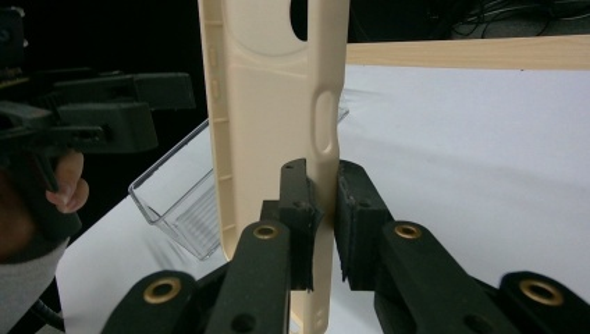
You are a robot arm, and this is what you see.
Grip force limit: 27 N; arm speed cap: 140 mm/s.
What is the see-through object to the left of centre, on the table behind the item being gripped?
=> It is a clear plastic tray or box.
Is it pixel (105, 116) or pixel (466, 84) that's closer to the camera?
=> pixel (105, 116)
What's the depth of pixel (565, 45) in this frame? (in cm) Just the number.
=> 33.4
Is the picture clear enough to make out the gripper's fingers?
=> Yes, the gripper's fingers are clear enough to make out.
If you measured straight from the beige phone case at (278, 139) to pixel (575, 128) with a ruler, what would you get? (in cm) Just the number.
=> 26.1
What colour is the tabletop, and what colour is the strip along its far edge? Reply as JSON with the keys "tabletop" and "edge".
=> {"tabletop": "white", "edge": "light wood"}
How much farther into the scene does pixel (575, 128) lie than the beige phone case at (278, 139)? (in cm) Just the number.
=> 12.7
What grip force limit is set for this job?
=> The grip force limit is 27 N.
